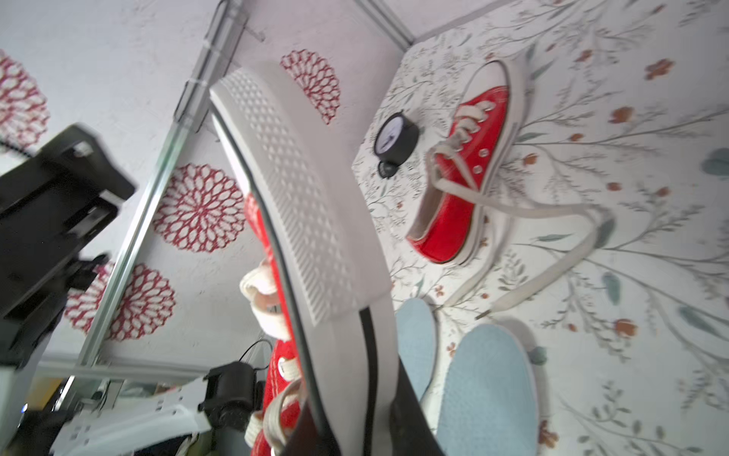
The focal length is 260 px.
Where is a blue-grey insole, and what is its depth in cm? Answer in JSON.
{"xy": [487, 423], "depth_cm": 22.4}
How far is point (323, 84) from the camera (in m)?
0.64
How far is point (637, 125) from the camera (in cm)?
21.2
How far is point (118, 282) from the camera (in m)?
0.57
